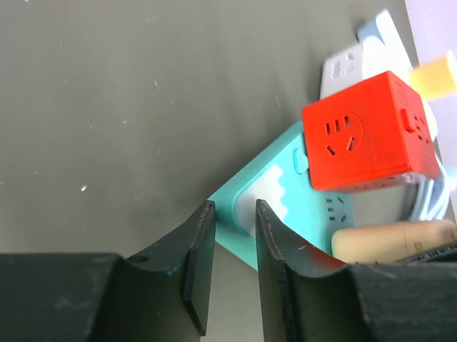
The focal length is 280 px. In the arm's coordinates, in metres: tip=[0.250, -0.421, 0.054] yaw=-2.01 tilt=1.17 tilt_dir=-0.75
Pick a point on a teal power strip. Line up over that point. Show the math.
Teal power strip: pixel (315, 214)
Spot straight below the gripper: (233, 207)
Gap right in the image ≈ 0.061 m
Gap up in the image ≈ -0.002 m
Image right, in the arm's axes = (cos(yaw), sin(yaw)) = (cos(-2.01), sin(-2.01)) = (-0.425, -0.905)
Image up, in the arm's axes = (-sin(yaw), cos(yaw)) = (0.905, -0.425)
Move = gap right × image right + gap up × image up = 0.061 × (-0.425, -0.905) + (-0.002) × (0.905, -0.425) = (-0.028, -0.054) m
Target = tip + move = (0.250, -0.421) + (-0.028, -0.054) = (0.222, -0.475) m
Length of the move = √((-0.028)² + (-0.054)²) = 0.061 m
Lined up already (within 0.02 m)? 0.061 ≥ 0.02, so no
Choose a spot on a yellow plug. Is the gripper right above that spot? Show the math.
Yellow plug: pixel (433, 80)
Spot straight below the gripper: (233, 207)
Gap right in the image ≈ 0.284 m
Gap up in the image ≈ 0.161 m
Image right, in the arm's axes = (cos(yaw), sin(yaw)) = (cos(-2.01), sin(-2.01)) = (-0.425, -0.905)
Image up, in the arm's axes = (-sin(yaw), cos(yaw)) = (0.905, -0.425)
Move = gap right × image right + gap up × image up = 0.284 × (-0.425, -0.905) + 0.161 × (0.905, -0.425) = (0.025, -0.325) m
Target = tip + move = (0.250, -0.421) + (0.025, -0.325) = (0.275, -0.746) m
Length of the move = √(0.025² + (-0.325)²) = 0.326 m
Lined up (within 0.02 m)? 0.326 ≥ 0.02, so no
